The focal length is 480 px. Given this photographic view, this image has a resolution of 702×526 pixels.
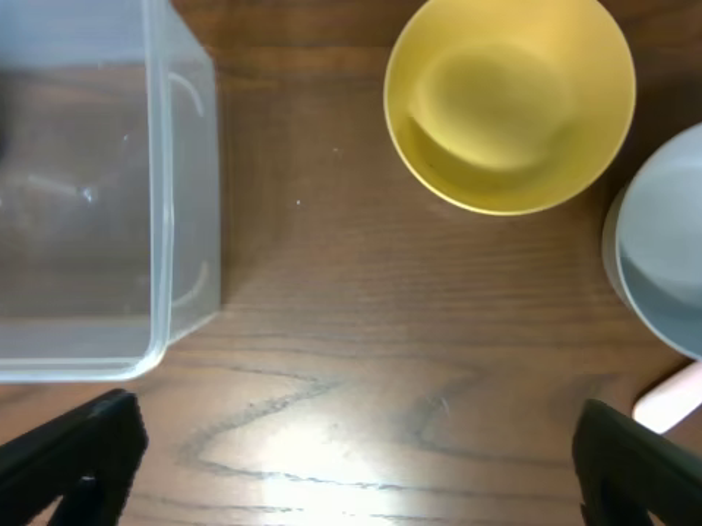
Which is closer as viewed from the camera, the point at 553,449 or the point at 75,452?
the point at 75,452

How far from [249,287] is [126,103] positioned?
137 millimetres

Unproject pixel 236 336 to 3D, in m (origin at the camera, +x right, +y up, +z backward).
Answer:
(-0.070, -0.045, -0.289)

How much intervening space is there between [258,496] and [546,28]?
316 millimetres

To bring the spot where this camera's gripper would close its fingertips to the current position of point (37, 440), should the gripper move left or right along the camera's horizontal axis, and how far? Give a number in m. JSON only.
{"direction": "left", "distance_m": 0.046}

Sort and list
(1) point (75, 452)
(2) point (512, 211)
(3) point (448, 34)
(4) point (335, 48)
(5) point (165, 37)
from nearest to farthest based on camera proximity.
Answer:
1. (1) point (75, 452)
2. (5) point (165, 37)
3. (2) point (512, 211)
4. (3) point (448, 34)
5. (4) point (335, 48)

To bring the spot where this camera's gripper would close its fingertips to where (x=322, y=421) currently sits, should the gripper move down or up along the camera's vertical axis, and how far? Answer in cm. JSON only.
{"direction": "down", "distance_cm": 6.1}

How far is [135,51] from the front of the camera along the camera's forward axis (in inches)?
11.40

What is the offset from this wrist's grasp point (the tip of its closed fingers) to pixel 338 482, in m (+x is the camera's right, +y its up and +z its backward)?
(-0.007, -0.098, -0.191)

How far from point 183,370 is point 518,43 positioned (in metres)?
0.276

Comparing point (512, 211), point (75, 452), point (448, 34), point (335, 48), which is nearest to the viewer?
point (75, 452)

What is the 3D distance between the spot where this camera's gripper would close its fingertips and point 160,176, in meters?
0.140

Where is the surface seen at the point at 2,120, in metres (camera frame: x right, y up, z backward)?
(-0.222, 0.091, -0.299)

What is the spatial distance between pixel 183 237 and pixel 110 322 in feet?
0.411

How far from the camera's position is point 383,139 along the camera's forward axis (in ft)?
0.913

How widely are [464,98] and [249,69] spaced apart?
12.9cm

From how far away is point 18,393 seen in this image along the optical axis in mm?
304

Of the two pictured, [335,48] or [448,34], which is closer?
[448,34]

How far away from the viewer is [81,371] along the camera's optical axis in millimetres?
195

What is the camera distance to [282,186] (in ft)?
0.933

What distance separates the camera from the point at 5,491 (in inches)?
2.40

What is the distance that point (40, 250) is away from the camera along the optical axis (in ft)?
0.981

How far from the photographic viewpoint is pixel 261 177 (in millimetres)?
285

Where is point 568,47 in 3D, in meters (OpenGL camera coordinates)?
(0.116, 0.115, -0.251)

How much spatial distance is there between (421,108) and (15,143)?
10.07 inches

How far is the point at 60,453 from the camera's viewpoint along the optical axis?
7.1 centimetres

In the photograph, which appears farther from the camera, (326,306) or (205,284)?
(326,306)
